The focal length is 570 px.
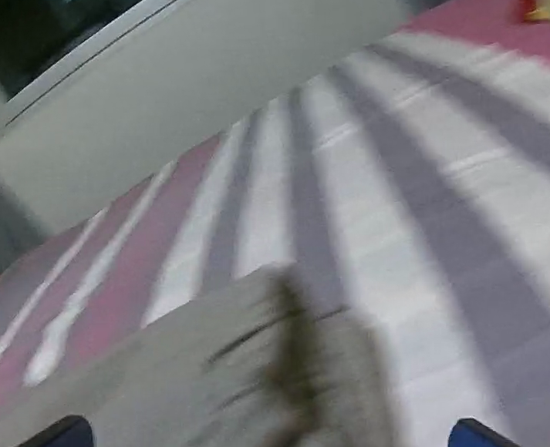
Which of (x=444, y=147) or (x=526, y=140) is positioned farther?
(x=444, y=147)

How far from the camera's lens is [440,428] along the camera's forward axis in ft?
0.73

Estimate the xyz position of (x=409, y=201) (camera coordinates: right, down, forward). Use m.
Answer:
(0.102, -0.018, 0.424)

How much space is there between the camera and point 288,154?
0.74 m

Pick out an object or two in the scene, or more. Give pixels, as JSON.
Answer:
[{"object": "pants", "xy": [259, 421]}]

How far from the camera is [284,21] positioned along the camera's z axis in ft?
6.31

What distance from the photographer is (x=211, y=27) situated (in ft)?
6.31

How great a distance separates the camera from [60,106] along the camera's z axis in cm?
197.7

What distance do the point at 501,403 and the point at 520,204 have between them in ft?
0.52

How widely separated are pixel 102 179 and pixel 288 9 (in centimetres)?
90.8

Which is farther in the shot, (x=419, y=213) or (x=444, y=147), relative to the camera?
(x=444, y=147)

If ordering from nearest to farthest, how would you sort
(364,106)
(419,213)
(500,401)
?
1. (500,401)
2. (419,213)
3. (364,106)

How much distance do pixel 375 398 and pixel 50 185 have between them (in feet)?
6.61

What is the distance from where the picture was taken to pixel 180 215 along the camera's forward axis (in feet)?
2.61

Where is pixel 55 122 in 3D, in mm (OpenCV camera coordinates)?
(-807, -389, 1992)

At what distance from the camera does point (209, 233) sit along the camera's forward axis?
0.64 m

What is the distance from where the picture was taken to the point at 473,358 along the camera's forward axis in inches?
9.73

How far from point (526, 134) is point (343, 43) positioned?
1634mm
